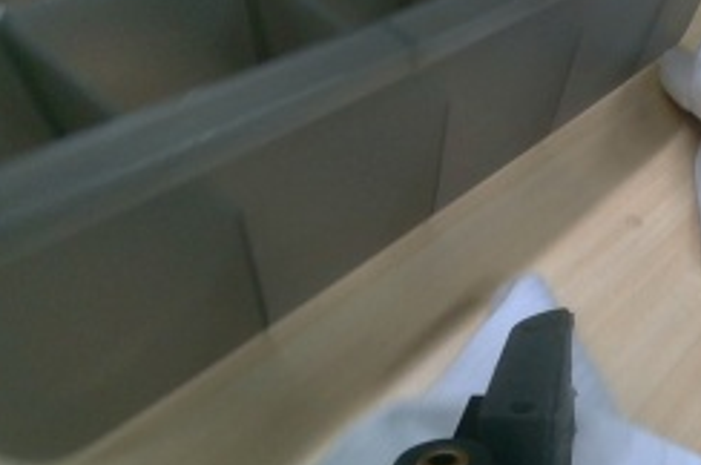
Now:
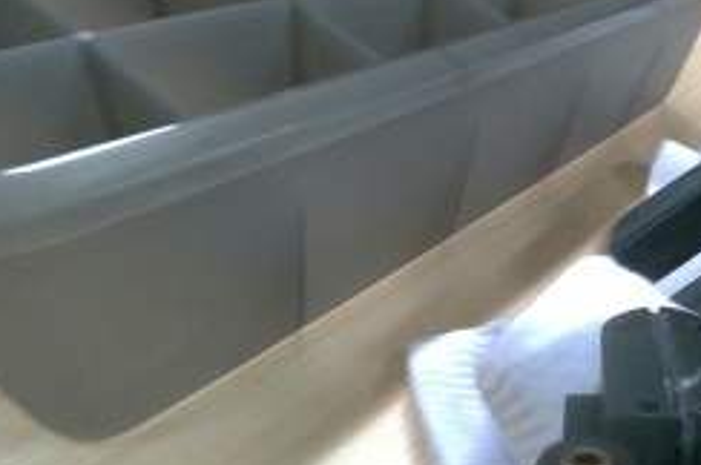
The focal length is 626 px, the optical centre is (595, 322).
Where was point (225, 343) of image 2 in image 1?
[179, 355]
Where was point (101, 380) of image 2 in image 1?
[35, 410]
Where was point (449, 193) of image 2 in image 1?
[425, 173]
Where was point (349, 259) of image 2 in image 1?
[313, 255]
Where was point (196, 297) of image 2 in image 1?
[129, 318]
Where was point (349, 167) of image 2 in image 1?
[290, 165]
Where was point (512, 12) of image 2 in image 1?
out of view
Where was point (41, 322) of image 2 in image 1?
out of view
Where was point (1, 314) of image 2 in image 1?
out of view
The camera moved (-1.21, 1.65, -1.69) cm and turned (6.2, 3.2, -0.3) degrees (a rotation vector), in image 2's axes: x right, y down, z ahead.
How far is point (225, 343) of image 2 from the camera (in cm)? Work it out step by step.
Same point in image 1: (179, 355)
Lens distortion: small
With the camera's turn undone = (179, 355) rotated by (-6.2, -3.2, 0.3) degrees = (121, 424)
Parallax in x = 121 - 225 = -104 px
Pixels from centre = 121 - 595 = -474 px
Depth = (focal length * move right - pixels from centre * move ahead) / parallax = (626 * (-1.21) - (-474) * (-1.69)) / (-104) = (-757.46 - 801.06) / (-104) = -1558.52 / (-104) = 15.0 cm
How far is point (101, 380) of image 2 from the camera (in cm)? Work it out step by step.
Same point in image 1: (35, 410)
Lens distortion: small
With the camera's turn undone = (35, 410) rotated by (-6.2, -3.2, 0.3) degrees = (-46, 484)
Parallax in x = -46 - 101 = -147 px
Pixels from centre = -46 - 595 = -641 px
Depth = (focal length * move right - pixels from centre * move ahead) / parallax = (626 * (-1.21) - (-641) * (-1.69)) / (-147) = (-757.46 - 1083.29) / (-147) = -1840.75 / (-147) = 12.5 cm
